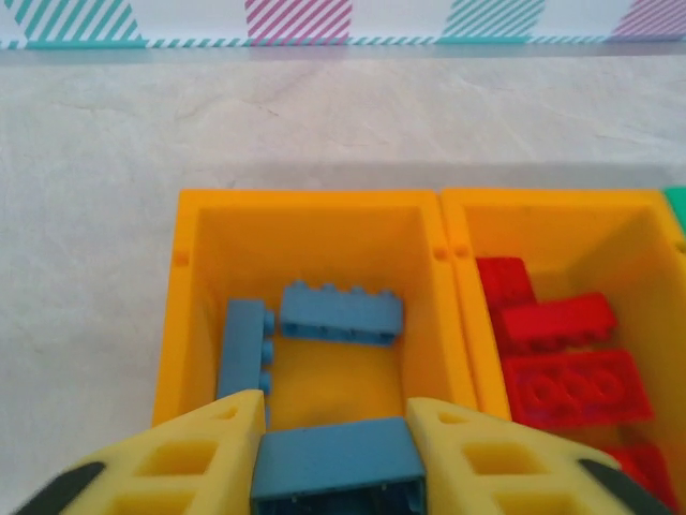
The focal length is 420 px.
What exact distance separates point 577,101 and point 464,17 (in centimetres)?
12.2

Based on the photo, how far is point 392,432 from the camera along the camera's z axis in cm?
8.3

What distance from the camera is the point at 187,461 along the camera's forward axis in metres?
0.07

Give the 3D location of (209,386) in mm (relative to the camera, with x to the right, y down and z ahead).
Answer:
(-58, 58, 190)

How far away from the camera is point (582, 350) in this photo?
0.23 m

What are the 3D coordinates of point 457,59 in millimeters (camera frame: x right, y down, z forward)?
(103, -171, 359)

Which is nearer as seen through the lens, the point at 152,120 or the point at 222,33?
the point at 152,120

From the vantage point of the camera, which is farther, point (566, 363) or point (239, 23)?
point (239, 23)

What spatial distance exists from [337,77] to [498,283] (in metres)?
0.21

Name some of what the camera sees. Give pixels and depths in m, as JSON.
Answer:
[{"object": "green bin", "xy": [677, 203], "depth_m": 0.210}, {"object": "blue brick", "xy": [338, 465], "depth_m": 0.078}]

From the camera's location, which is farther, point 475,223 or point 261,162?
point 261,162

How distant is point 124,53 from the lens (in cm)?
33.7

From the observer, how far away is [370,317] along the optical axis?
0.713 feet

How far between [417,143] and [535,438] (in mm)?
272

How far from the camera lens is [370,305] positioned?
220mm

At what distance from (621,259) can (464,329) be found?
119 mm

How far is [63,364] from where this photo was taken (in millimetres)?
225

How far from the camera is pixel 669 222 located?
20.5 cm
